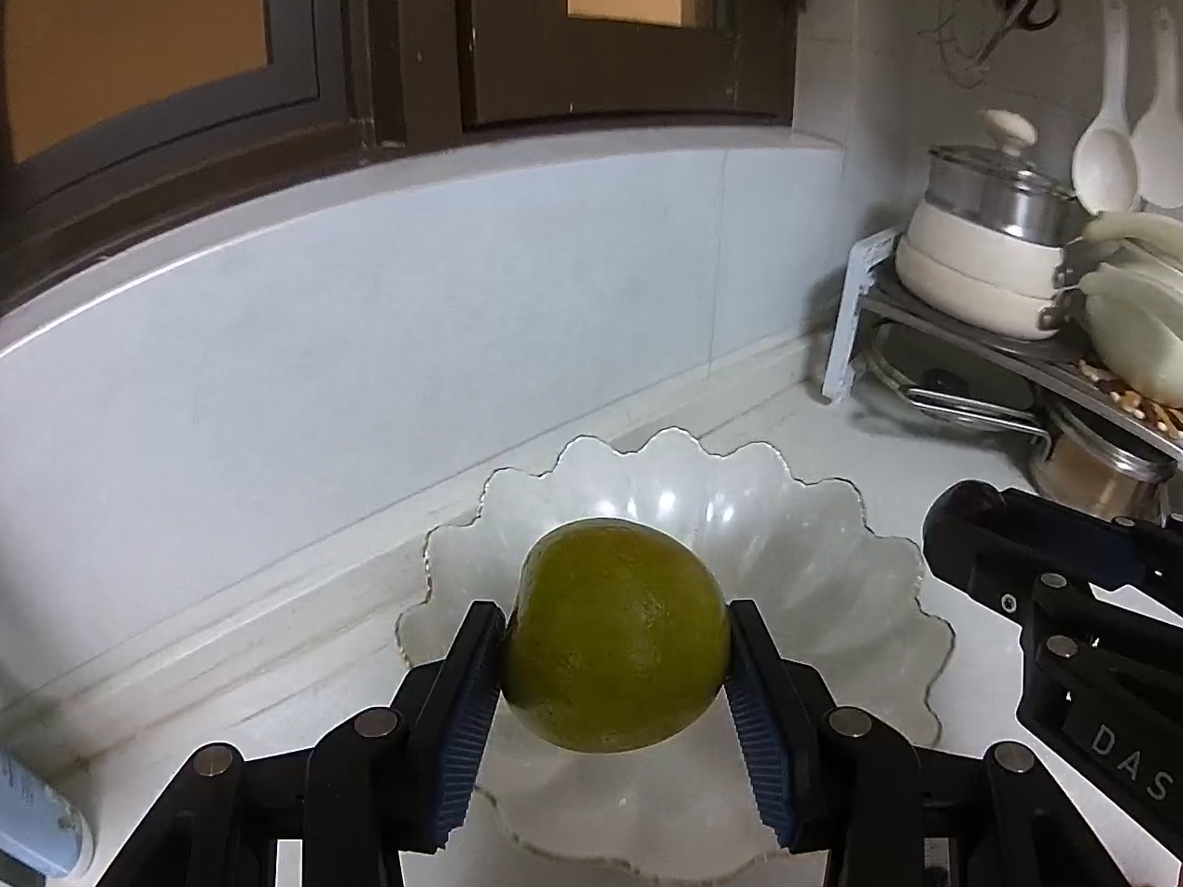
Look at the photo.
Query: please estimate depth for the green fruit located at column 619, row 635
Result: It's roughly 9.4 centimeters from the lens.
Query: The green fruit located at column 619, row 635: how wide?
Result: About 4.0 centimeters, judging by the image.
Query: Please estimate how far the white scalloped bowl located at column 672, row 812 lies from the green fruit located at column 619, row 635.
Result: Somewhere around 19.9 centimeters.
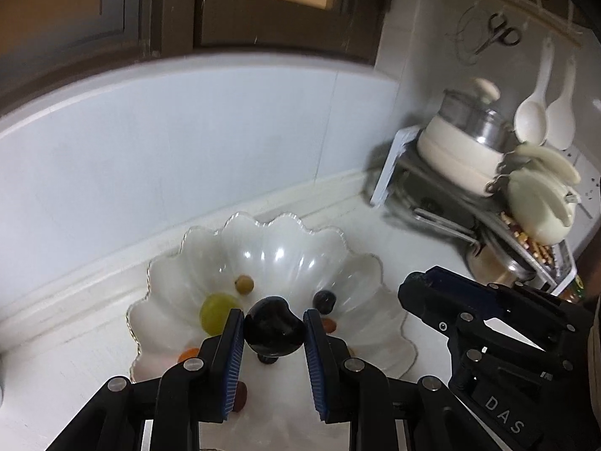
Query: please estimate depth for the glossy dark plum located at column 272, row 330
Result: It's roughly 11.0 centimeters from the lens.
Query: The glossy dark plum located at column 272, row 330: how wide?
Result: About 2.5 centimeters, judging by the image.
Query: Please estimate how far the glossy dark plum located at column 272, row 330 lies from the green fruit located at column 214, row 313.
Result: Somewhere around 15.2 centimeters.
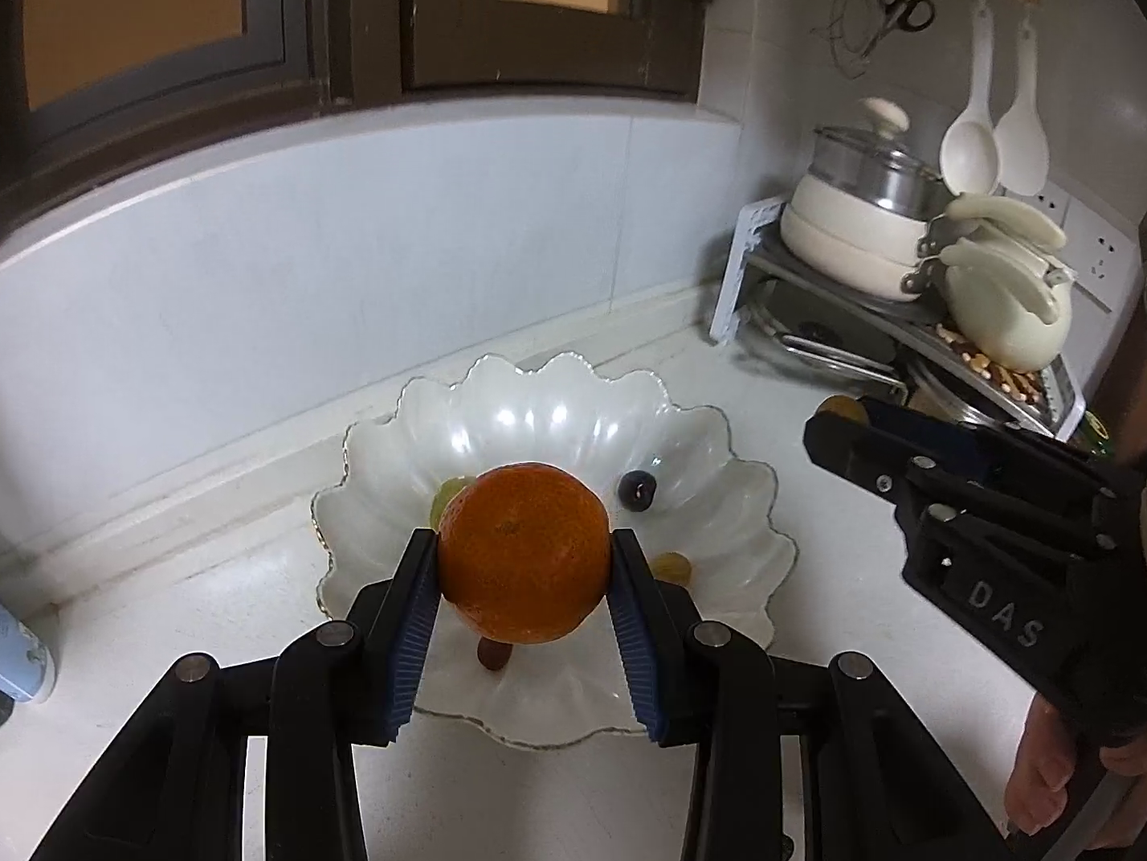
Query: please estimate depth for the orange located at column 525, row 535
Result: It's roughly 10.5 centimeters from the lens.
Query: The orange located at column 525, row 535: how wide?
Result: About 3.8 centimeters, judging by the image.
Query: Please estimate how far the orange located at column 525, row 535 lies from the scalloped white bowl located at column 578, row 422.
Result: Somewhere around 27.7 centimeters.
